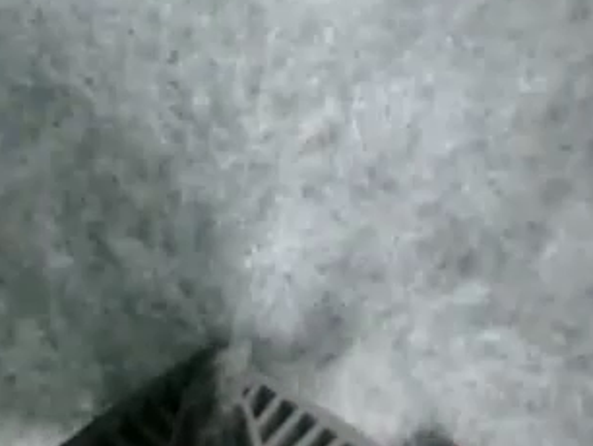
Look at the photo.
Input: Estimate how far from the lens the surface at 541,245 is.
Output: Approximately 11.9 cm.
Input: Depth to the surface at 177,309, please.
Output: The camera is 11.3 cm from the surface at 177,309.
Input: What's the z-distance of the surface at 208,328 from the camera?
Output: It's roughly 11.4 cm from the lens.
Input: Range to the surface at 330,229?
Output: The depth is 11.4 cm.
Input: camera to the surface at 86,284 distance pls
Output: Approximately 11.0 cm.
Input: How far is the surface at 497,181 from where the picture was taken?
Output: The surface at 497,181 sits about 11.7 cm away.
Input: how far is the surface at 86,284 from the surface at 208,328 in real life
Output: The distance is about 1.7 cm.
